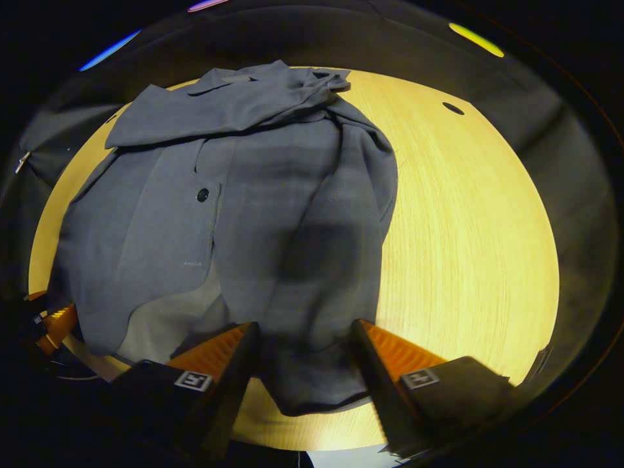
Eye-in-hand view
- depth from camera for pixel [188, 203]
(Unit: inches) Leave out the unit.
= 7.0
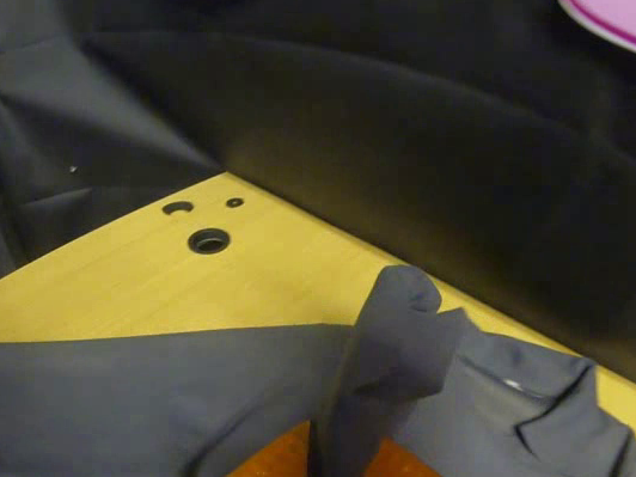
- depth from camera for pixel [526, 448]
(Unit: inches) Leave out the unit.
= 9.7
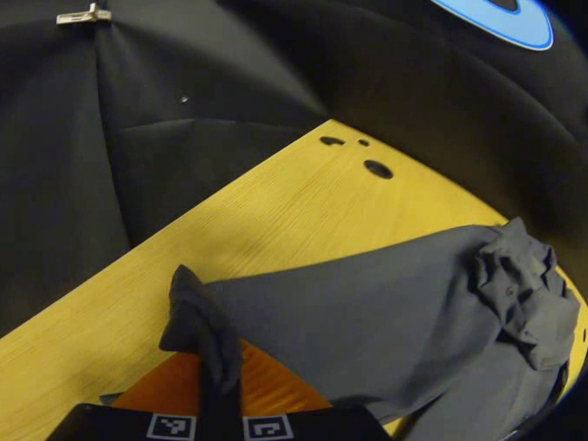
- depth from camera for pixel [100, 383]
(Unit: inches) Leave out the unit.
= 5.4
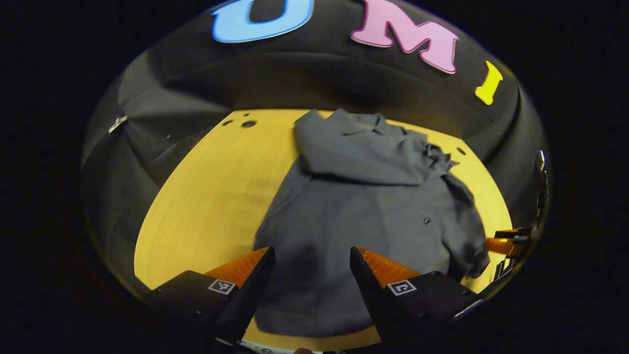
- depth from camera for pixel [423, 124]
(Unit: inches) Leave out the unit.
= 19.0
